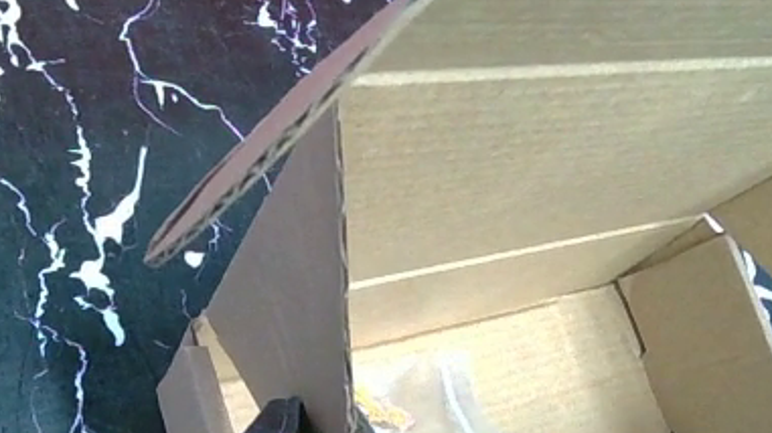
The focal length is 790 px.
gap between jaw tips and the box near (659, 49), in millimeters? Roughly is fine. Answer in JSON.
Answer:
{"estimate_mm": 87}
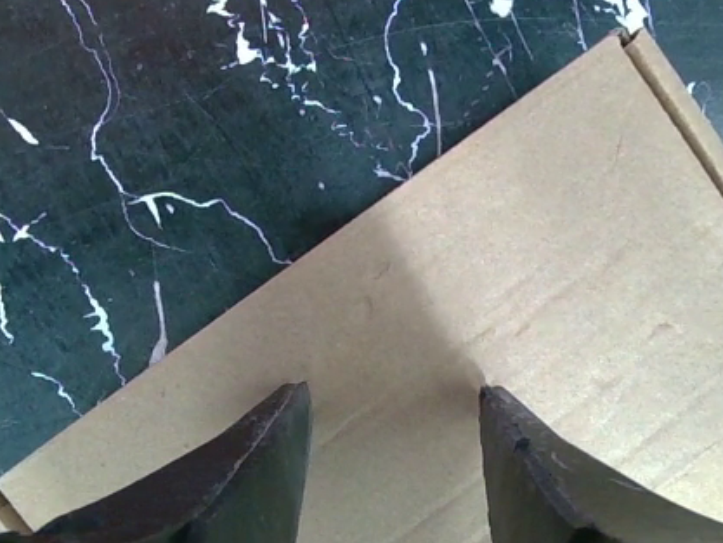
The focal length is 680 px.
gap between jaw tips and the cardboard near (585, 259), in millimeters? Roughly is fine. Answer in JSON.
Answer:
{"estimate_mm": 54}
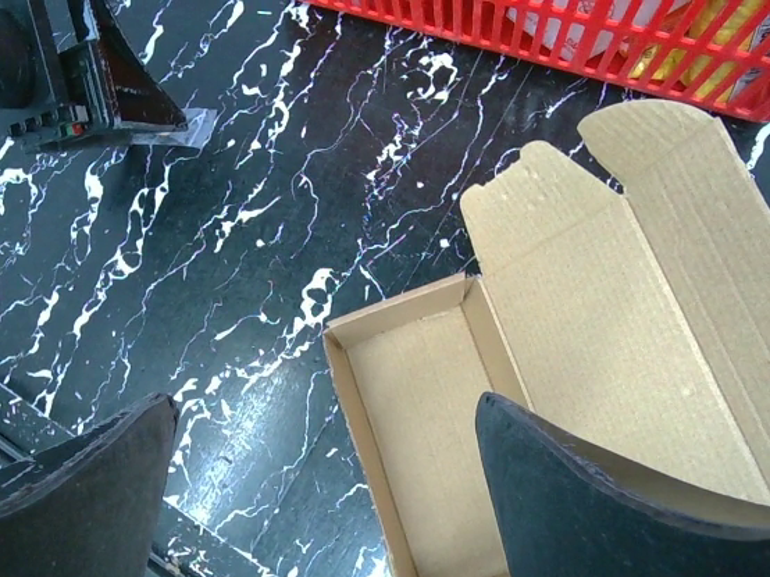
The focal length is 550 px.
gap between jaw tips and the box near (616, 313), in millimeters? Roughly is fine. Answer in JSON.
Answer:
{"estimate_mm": 185}
